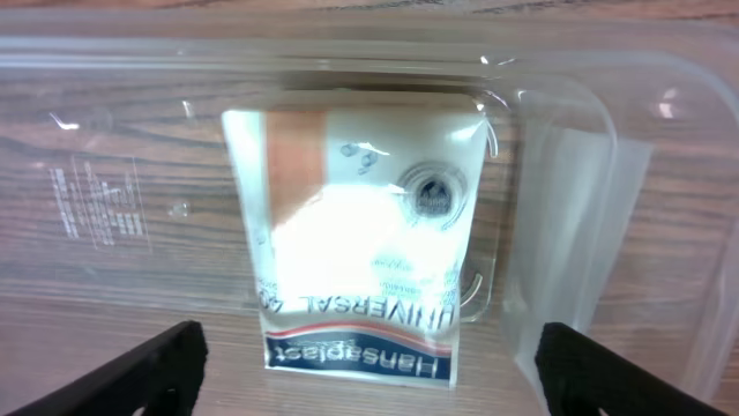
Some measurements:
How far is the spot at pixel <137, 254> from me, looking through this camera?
About 18.8 cm.

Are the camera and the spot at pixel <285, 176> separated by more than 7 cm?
Yep

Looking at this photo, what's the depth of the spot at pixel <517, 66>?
Looks like 14.6 cm.

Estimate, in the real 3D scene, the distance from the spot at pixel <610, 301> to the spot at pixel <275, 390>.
About 17.9 cm.

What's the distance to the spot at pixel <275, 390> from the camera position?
The depth is 20.8 cm.

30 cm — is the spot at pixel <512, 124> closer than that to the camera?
Yep

